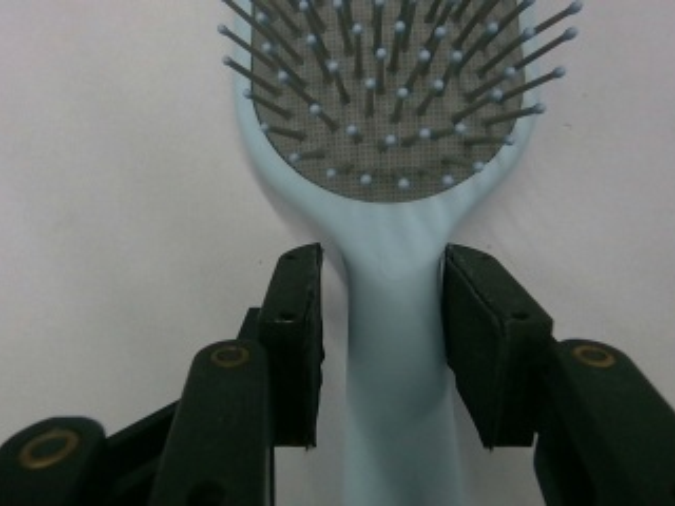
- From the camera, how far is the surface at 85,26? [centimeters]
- 13 centimeters
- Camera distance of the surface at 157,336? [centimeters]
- 12 centimeters
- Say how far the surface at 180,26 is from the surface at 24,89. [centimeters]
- 5 centimeters
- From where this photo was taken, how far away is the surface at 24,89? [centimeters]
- 13 centimeters
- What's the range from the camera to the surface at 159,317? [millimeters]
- 119 millimeters
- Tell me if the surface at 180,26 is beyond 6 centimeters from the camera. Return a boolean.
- true
